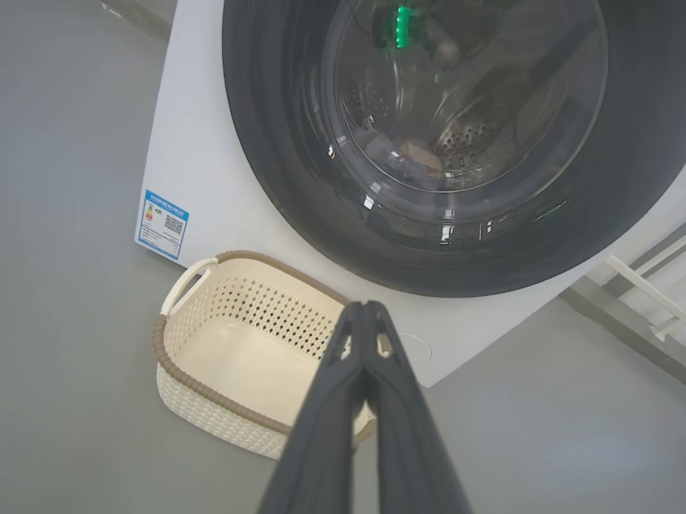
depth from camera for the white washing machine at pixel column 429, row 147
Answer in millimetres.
~438 millimeters
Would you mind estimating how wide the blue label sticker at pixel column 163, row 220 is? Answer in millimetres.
~72 millimeters
